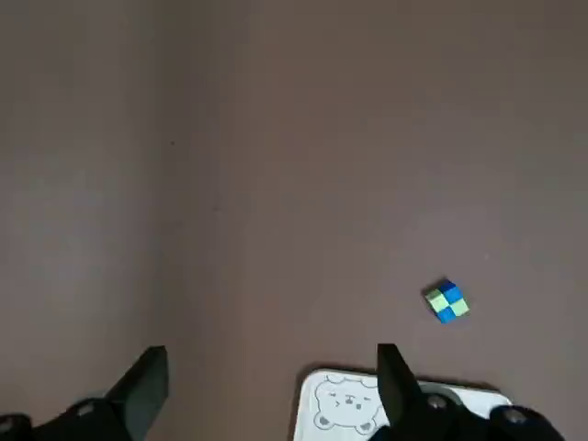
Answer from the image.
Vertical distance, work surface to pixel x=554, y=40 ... 0.0 centimeters
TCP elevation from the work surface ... 32.5 centimeters
